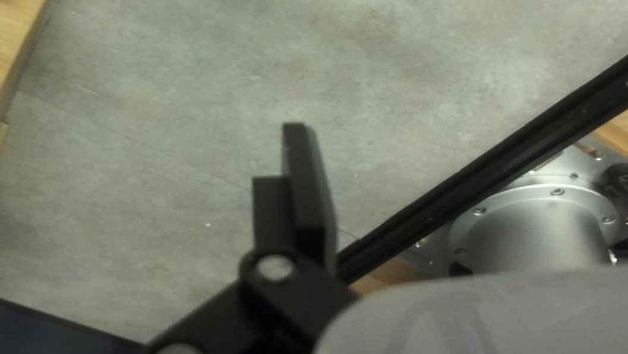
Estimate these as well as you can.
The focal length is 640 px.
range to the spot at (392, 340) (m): 0.08
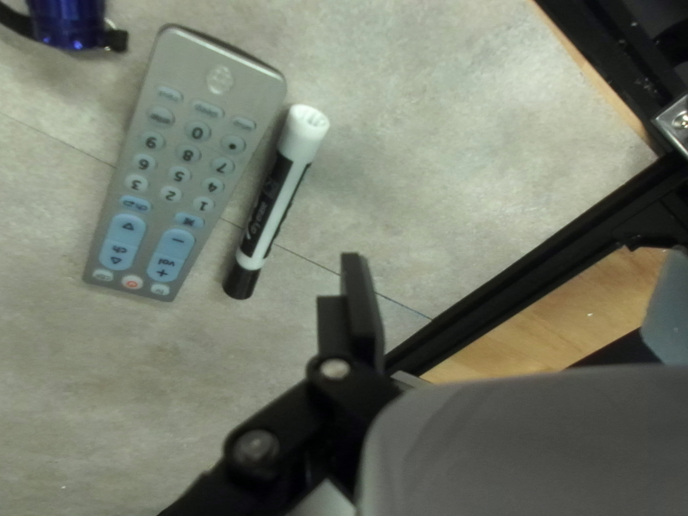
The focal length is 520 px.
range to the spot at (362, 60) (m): 0.22
